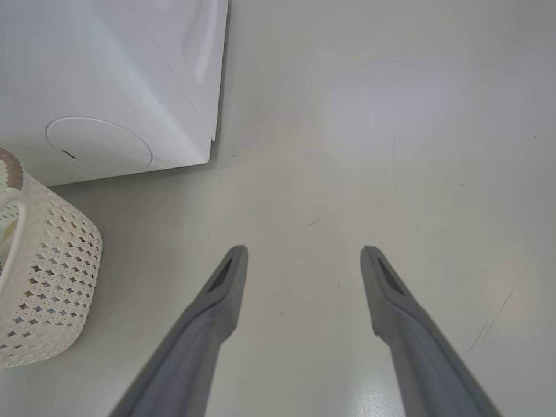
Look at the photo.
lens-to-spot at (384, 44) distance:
405 millimeters
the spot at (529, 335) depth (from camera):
243 millimeters
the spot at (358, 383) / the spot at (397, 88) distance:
358 millimeters
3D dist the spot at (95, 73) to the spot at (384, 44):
375 millimeters
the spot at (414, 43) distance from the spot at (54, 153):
498 millimeters
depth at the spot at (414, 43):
394 millimeters
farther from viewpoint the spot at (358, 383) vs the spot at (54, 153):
the spot at (54, 153)
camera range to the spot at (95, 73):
241 millimeters
